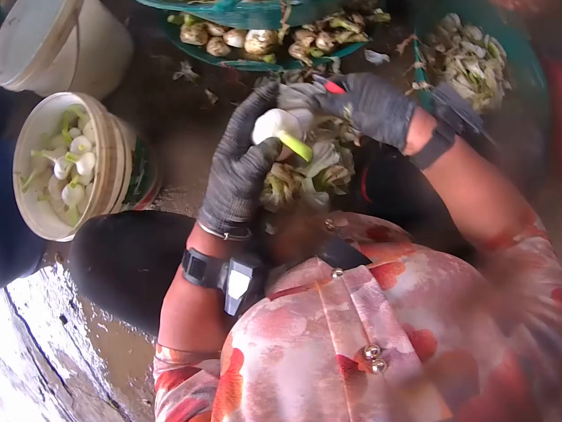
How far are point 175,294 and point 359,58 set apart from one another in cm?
74.7

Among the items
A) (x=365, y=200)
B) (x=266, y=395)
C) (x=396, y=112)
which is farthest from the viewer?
(x=365, y=200)

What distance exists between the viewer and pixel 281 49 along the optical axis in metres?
0.50

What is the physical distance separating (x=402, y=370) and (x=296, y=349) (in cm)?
8.0

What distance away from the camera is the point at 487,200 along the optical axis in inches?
9.61

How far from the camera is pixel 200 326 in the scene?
0.926 feet

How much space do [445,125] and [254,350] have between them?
11.22 inches

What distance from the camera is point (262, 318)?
0.740 ft

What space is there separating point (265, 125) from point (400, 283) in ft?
0.65

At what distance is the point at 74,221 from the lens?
46.2 centimetres

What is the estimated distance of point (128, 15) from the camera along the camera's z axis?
0.62 metres

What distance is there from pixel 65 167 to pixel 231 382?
0.51m

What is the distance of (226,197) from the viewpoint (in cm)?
26.4

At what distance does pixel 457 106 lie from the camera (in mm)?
244

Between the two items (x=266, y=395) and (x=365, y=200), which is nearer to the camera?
(x=266, y=395)

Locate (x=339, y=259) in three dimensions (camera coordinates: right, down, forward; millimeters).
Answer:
(61, 52, 285)

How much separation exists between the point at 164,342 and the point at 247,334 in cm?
13.6

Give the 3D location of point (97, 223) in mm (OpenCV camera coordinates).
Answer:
(-257, 20, 324)

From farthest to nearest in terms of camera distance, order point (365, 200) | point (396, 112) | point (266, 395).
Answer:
point (365, 200) > point (396, 112) > point (266, 395)

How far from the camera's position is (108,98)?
27.13 inches

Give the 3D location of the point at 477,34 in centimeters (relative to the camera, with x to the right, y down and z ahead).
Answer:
(59.9, -53.5, 55.0)

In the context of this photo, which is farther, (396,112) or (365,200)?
(365,200)
